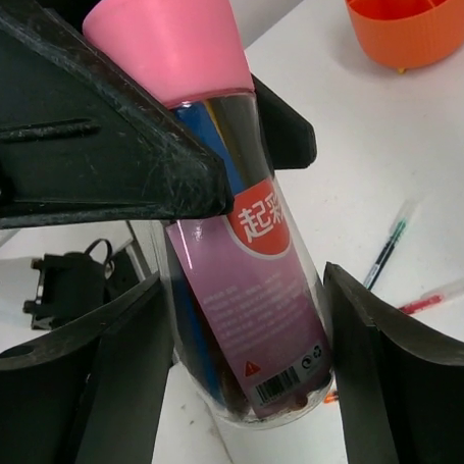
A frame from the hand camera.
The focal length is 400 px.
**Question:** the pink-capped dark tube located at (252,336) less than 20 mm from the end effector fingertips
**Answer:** no

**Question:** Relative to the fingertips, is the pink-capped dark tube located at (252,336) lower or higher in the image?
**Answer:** lower

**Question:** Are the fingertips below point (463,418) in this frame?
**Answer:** no

